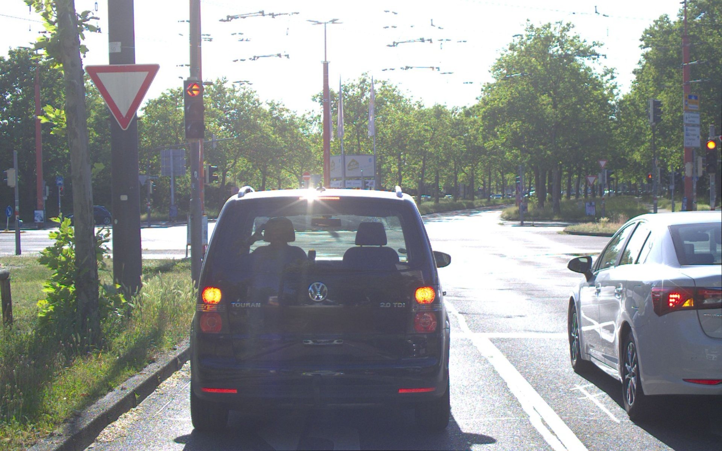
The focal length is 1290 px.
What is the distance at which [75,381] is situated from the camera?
961cm

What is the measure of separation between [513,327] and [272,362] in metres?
8.57

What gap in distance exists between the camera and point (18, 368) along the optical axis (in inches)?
377

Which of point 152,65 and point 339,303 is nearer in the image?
point 339,303

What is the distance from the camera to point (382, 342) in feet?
26.2

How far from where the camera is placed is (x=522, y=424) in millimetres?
9019

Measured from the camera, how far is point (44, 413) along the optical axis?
8.38m

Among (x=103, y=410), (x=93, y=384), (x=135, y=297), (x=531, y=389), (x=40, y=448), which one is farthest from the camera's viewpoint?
(x=135, y=297)

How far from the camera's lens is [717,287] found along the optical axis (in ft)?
27.0

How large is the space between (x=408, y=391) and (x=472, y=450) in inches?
22.3

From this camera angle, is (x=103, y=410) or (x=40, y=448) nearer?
(x=40, y=448)

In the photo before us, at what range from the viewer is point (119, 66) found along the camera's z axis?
14.6 metres

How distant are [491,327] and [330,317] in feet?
27.3

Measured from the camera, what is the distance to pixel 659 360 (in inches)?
337

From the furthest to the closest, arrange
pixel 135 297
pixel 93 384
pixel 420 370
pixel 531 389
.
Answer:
pixel 135 297 > pixel 531 389 > pixel 93 384 > pixel 420 370

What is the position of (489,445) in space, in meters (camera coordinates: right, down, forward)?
(0.84, 1.43, 8.28)

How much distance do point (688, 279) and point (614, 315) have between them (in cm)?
166

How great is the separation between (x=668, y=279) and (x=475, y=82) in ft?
107

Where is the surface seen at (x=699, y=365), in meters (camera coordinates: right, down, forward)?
(2.16, 0.91, 8.18)

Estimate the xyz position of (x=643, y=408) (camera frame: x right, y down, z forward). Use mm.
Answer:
(1994, 1303, 9018)

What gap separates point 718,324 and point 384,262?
2.17m

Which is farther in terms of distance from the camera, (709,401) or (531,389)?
(531,389)

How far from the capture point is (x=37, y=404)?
859 cm
